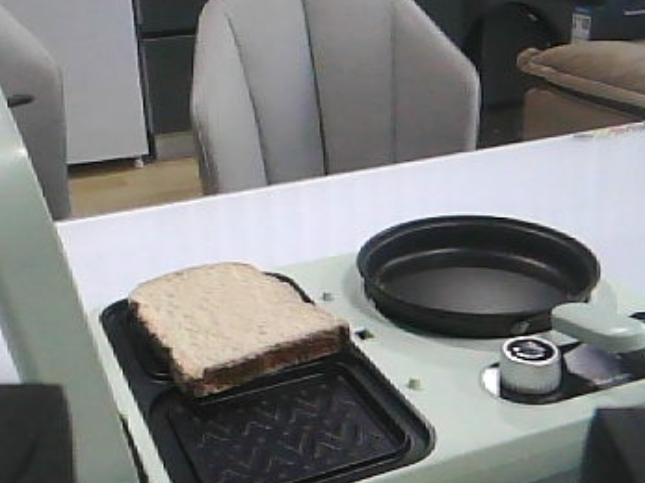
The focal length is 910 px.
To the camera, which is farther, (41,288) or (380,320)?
(380,320)

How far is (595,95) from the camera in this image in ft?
6.130

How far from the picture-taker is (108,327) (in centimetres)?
59.2

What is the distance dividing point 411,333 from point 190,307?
0.141 metres

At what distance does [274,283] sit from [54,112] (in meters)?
1.194

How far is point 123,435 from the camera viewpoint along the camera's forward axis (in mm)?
377

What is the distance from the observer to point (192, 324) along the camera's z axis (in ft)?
1.832

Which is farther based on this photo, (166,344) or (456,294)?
(456,294)

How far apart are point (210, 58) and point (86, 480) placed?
3.572 feet

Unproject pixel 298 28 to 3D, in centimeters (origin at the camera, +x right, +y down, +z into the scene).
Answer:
(-4.0, -35.0, 150.3)

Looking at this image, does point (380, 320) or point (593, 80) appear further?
point (593, 80)

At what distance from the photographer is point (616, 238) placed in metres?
0.853

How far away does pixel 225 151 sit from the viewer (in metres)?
1.387

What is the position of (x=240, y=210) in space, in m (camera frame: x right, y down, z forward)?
(-0.085, -0.032, 0.947)

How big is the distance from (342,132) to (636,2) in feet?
3.458

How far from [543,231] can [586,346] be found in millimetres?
147

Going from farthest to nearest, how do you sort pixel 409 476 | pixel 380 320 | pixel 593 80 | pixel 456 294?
pixel 593 80 → pixel 456 294 → pixel 380 320 → pixel 409 476

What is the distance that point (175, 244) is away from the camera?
86.7cm

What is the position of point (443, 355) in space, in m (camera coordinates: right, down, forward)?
(0.073, 0.069, 0.547)

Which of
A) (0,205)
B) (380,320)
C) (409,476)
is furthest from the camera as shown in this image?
(380,320)

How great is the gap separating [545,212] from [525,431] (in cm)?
47.7

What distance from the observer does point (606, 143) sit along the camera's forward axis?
112.2 cm

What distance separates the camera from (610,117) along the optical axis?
6.064ft
